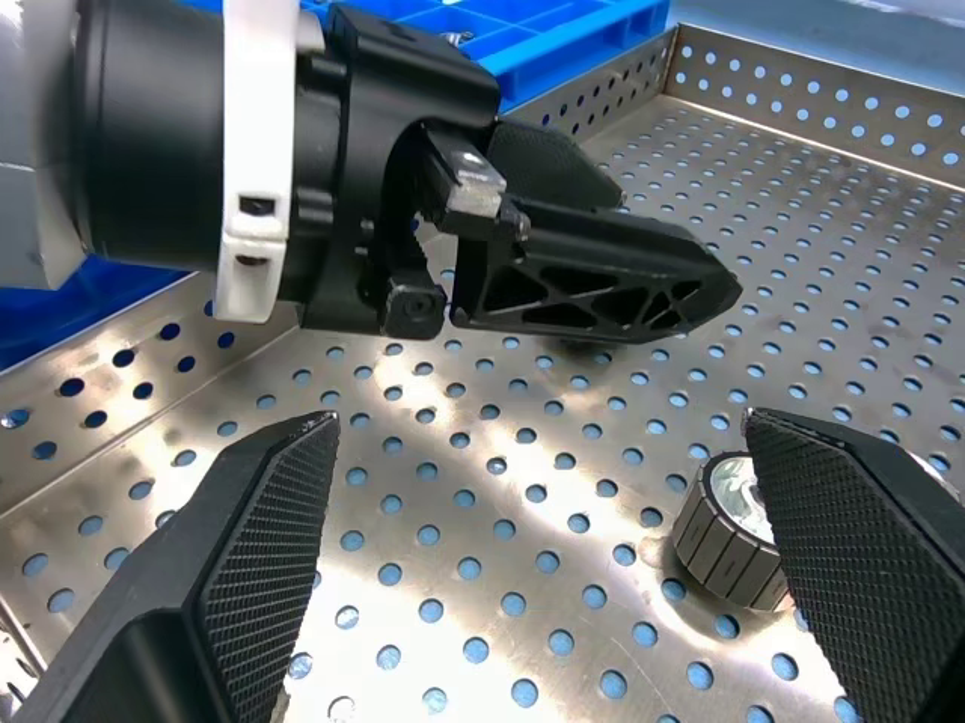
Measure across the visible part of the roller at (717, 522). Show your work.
Real size ≈ 4.1 cm
Endpoints: (702, 468), (743, 607)
Size in pixels = √((743 - 702)² + (607 - 468)²) = 145 px
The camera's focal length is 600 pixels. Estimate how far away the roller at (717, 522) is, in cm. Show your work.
Distance = focal length · real size / size in pixels = 600 · 4.1 / 145 = 17.0 cm
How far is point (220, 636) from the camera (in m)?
0.061
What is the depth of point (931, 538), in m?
0.064
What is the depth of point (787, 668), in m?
0.164
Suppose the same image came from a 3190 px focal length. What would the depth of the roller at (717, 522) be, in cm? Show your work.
Distance = focal length · real size / size in pixels = 3190 · 4.1 / 145 = 90.2 cm
